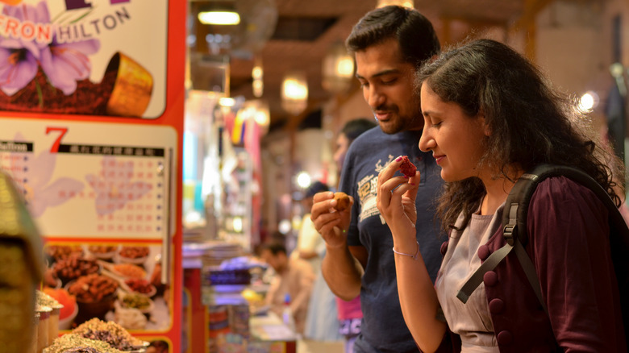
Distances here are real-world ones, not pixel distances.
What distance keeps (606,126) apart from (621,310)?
16.5ft

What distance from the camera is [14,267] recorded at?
0.71m

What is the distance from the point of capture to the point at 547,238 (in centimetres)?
123

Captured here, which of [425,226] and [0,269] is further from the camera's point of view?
[425,226]

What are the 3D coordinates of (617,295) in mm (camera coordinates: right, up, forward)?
(596, -234, 1240)

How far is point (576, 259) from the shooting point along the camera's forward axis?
1.20 m

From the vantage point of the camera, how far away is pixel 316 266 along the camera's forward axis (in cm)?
738

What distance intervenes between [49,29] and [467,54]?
5.23 feet

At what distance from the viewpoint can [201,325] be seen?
4004mm

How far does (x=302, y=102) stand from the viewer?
13273mm

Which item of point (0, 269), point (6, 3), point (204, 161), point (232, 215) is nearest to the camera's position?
point (0, 269)

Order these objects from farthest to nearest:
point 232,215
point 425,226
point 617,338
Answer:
point 232,215 → point 425,226 → point 617,338

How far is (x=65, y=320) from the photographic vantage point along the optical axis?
2250 millimetres

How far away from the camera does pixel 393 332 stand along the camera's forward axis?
6.47ft

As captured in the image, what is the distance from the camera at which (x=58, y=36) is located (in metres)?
2.33

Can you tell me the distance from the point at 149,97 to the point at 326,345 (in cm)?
345

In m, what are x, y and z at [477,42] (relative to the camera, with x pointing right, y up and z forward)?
(0.40, 0.33, 1.54)

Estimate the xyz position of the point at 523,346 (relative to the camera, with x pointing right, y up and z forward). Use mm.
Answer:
(428, -349, 1287)

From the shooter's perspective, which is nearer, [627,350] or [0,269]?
[0,269]

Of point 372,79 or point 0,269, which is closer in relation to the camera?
point 0,269

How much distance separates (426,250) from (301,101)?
11431 mm

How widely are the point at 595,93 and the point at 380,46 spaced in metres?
6.24

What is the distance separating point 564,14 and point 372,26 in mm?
6798
